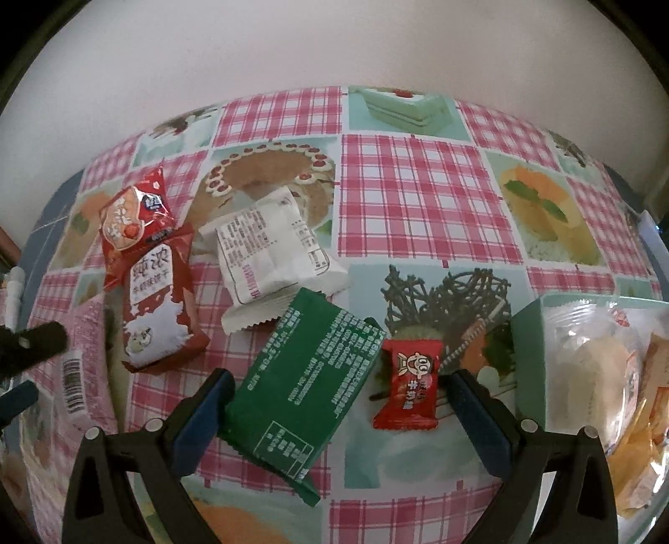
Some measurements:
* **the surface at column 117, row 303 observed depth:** 5.3 in.
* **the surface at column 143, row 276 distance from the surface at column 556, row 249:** 11.0 in.
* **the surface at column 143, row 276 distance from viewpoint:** 4.5 in.
